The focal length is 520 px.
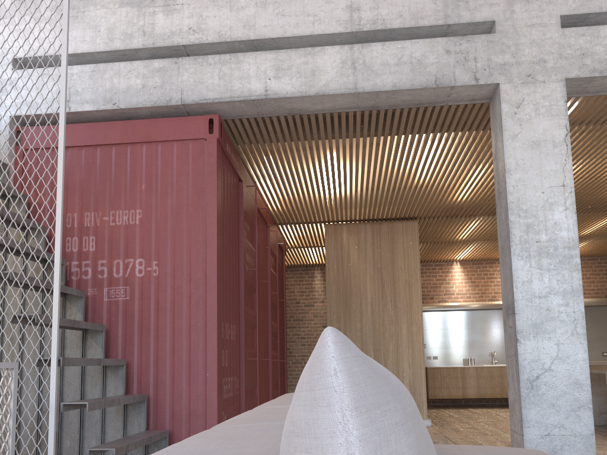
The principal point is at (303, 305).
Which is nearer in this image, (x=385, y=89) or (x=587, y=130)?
(x=385, y=89)

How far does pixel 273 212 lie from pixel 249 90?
4.13m

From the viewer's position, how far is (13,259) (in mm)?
4560

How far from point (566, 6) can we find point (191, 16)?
10.6 feet

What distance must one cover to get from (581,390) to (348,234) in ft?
15.9

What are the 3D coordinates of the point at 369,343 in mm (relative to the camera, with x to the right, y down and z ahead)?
(1015, 582, 8056)

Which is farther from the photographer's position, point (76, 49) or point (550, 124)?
point (76, 49)

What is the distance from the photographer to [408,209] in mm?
7843

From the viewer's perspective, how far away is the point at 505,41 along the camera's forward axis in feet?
14.3

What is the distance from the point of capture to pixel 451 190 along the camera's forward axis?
23.0ft

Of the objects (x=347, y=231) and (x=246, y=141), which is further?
(x=347, y=231)

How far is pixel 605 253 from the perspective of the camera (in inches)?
449

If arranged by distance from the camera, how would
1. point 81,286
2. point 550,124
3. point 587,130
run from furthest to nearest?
point 587,130, point 81,286, point 550,124

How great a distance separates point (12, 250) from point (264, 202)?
3.85 m

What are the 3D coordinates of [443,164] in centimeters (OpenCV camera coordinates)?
(165, -166, 611)

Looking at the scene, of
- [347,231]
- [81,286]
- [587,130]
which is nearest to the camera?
[81,286]

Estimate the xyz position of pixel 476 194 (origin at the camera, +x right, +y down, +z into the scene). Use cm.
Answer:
(244, -157, 732)

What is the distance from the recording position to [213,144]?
15.1ft

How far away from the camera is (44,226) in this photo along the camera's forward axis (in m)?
4.69

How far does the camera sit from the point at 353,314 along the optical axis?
8125mm

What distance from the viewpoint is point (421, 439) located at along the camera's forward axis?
565 mm

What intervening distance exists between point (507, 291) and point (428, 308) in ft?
23.4

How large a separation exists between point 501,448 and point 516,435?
1422 millimetres
